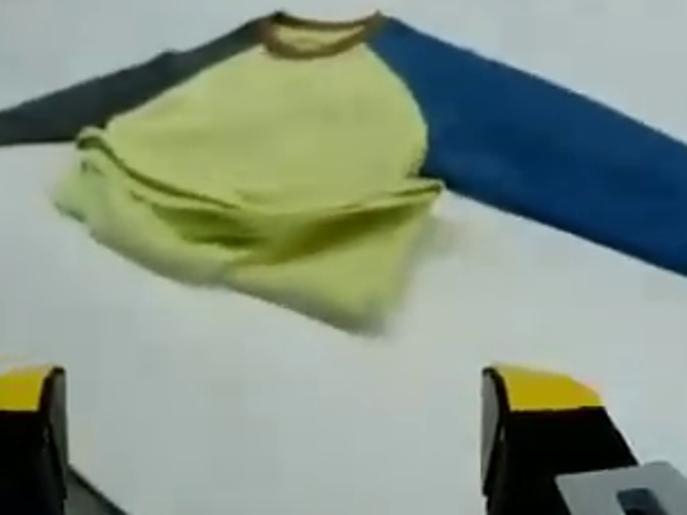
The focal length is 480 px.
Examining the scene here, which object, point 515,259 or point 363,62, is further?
point 363,62

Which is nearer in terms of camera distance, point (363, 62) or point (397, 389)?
point (397, 389)

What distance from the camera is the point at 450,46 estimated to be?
1.300 feet

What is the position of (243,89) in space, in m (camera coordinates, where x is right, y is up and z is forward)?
(-0.093, 0.157, 0.424)

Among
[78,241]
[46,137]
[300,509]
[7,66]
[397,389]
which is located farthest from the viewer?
[7,66]

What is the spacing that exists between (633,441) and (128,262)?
35.0 cm

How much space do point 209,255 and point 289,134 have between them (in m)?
0.124

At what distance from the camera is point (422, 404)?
240mm

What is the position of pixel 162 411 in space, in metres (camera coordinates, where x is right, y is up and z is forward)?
(-0.103, -0.096, 0.264)

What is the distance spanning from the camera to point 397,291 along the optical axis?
0.281 metres

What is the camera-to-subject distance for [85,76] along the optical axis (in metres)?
0.550

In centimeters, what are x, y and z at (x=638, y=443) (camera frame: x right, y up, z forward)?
(14.9, -10.0, 19.7)

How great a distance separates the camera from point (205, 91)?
1.436 feet

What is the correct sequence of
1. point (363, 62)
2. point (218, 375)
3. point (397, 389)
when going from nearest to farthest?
1. point (397, 389)
2. point (218, 375)
3. point (363, 62)

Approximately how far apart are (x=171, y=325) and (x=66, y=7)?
881mm

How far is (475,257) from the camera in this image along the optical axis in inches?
11.10

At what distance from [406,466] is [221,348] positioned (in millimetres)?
131

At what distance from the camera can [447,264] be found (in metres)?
0.283

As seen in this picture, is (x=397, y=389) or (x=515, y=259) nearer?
(x=397, y=389)

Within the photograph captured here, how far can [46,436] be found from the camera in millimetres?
77

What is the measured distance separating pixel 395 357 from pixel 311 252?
0.267 feet

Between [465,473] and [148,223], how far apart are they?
0.265 metres

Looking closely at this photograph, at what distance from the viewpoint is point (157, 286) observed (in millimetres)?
318
